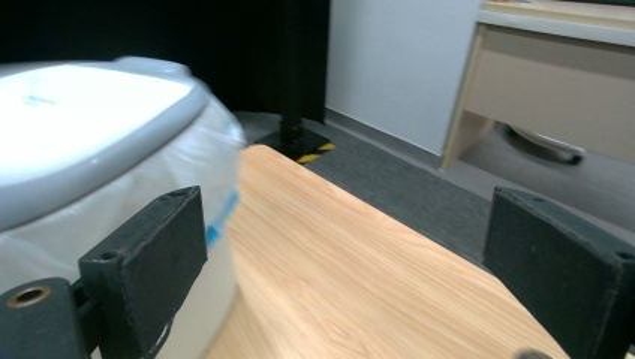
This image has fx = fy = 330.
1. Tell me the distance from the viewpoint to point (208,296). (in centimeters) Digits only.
31.8
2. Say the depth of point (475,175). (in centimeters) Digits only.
155.4
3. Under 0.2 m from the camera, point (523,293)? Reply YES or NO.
YES.
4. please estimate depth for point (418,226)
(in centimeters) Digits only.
129.6
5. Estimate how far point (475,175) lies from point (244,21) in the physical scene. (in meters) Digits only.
1.343
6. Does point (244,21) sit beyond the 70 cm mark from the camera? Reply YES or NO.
YES.
